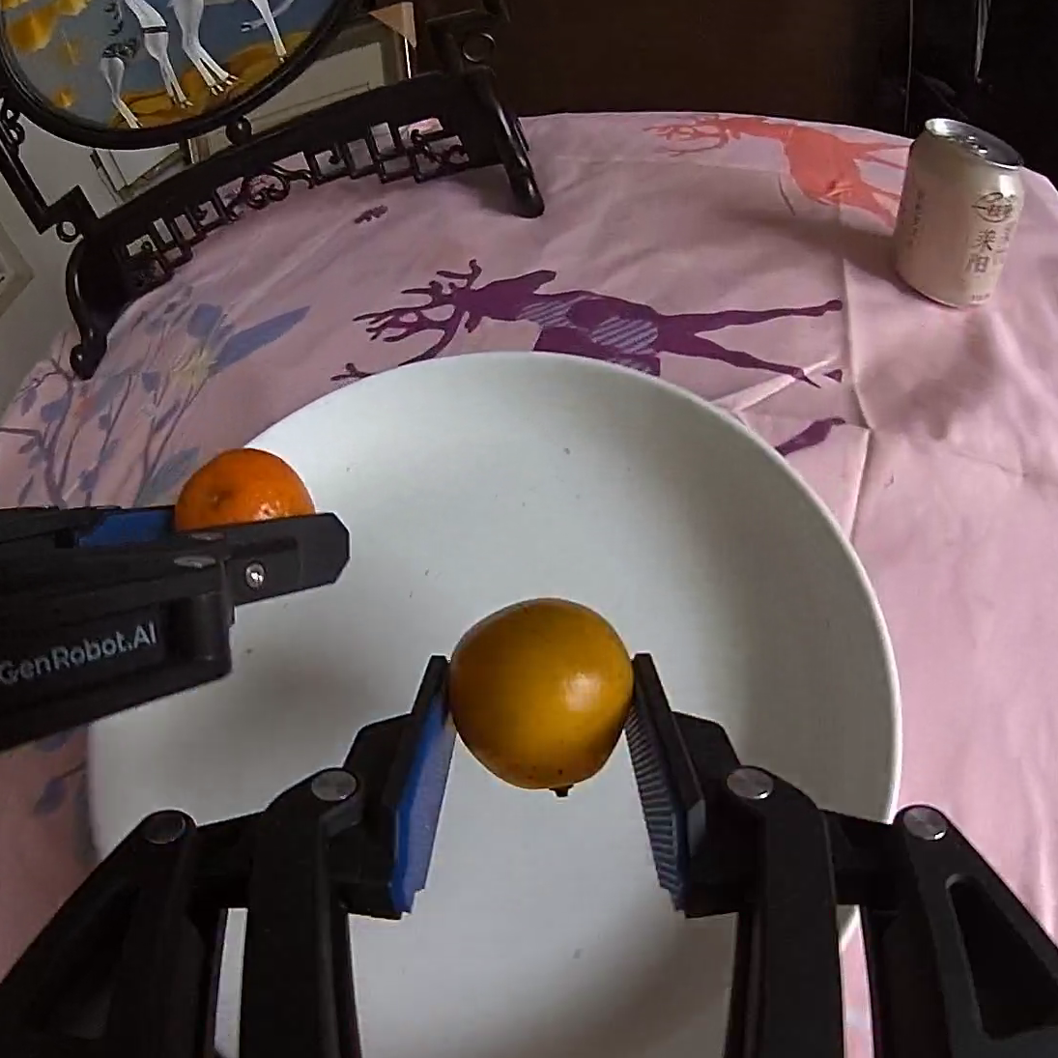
Query: To push the yellow-green fruit at (539, 674) away from the smaller orange at (243, 487), should I put my hand on the left or right side of the yellow-green fruit at (539, 674), as seen from the camera?
Result: Left
Query: Would a gripper starting at the left edge of the image have less or more risk of hitting the smaller orange at (243, 487) than one at the right edge?
Result: More
